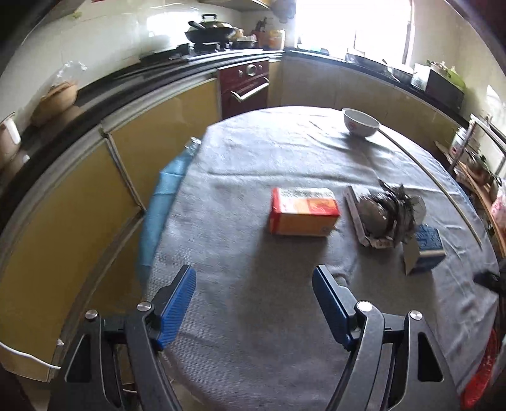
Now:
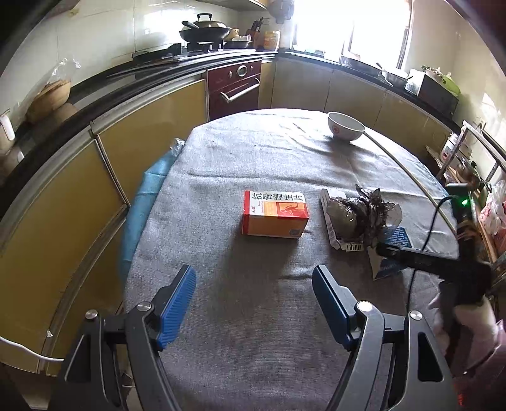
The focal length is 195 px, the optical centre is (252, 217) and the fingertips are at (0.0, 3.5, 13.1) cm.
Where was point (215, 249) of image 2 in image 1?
[244, 250]
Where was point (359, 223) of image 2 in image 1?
[390, 220]
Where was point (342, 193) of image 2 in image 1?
[365, 190]
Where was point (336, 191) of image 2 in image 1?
[360, 187]
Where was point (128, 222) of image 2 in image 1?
[146, 224]
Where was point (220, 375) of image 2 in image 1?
[254, 384]
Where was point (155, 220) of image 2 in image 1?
[175, 221]
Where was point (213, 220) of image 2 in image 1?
[238, 220]
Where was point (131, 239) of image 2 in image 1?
[149, 242]
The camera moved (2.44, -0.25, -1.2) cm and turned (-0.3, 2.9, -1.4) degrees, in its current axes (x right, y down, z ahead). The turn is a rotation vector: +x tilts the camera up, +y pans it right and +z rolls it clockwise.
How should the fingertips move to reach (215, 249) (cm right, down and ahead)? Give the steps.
Same point in image 1: (244, 250)
Lens distortion: small
Corrected for the turn = (244, 250) rotated by (0.3, -2.9, 1.4) degrees = (233, 249)
Shift in x = 233 - 215 = 18 px
Pixels from centre = 233 - 252 = -19 px
Depth = (focal length * move right - pixels from centre * move ahead) / shift = (195 * 2.44 - (-19) * (-1.2)) / 18 = (475.8 - 22.8) / 18 = 453 / 18 = 25.2 cm
Right of the camera = (x - centre x) * depth / focal length = (215 - 252) * 25.2 / 195 = -4.8 cm
Down from the camera = (y - centre y) * depth / focal length = (249 - 217) * 25.2 / 195 = 4.1 cm
From the fingertips = (right, down, depth) - fingertips = (-4.8, 4.1, 25.2) - (0.0, 3.5, 13.1) = (-4.8, 0.6, 12.1) cm
If I closed now, would that point be between the fingertips? no
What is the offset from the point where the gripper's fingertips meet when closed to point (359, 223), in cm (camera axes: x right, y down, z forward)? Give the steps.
Same point in image 1: (390, 220)
Lens distortion: too large to triangulate
Estimated depth ~ 22.8 cm
Right of the camera ~ 14.1 cm
Down from the camera ~ 0.9 cm
From the fingertips = (right, down, depth) - fingertips = (14.1, 0.9, 22.8) - (0.0, 3.5, 13.1) = (14.1, -2.6, 9.7) cm
If I closed now, would that point be between the fingertips? no
